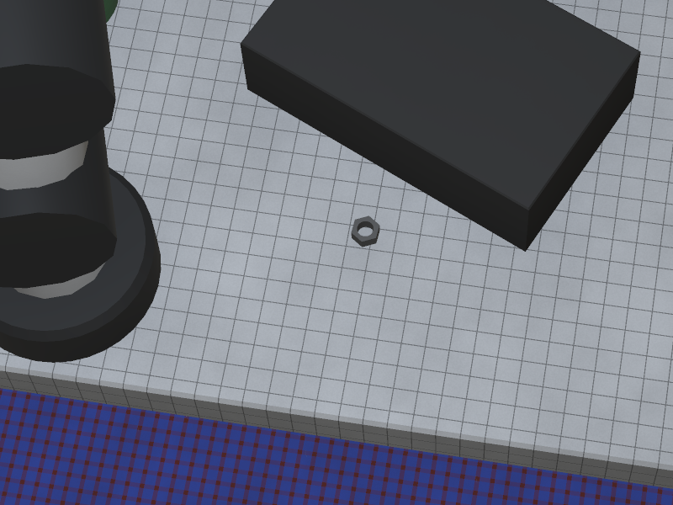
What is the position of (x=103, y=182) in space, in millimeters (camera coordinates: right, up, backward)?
(-105, 32, -1007)

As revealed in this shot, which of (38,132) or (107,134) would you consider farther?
(107,134)

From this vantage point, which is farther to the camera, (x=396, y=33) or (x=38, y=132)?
(x=396, y=33)

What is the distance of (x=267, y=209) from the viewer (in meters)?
1.14

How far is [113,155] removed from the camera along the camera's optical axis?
3.780 feet

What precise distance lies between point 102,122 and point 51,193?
81mm

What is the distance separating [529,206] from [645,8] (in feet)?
0.53

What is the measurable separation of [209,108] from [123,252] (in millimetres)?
109

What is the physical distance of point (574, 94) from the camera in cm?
110.0

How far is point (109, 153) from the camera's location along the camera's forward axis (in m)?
1.15

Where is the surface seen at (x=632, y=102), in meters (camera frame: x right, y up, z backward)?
(0.152, 0.077, -1.152)

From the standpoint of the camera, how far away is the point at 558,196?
3.667 ft

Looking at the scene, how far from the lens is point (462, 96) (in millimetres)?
1102

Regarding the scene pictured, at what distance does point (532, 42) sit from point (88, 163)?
24.6 centimetres

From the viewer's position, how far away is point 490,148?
3.574 ft

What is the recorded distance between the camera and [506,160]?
1.09 meters

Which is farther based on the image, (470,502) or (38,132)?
(470,502)
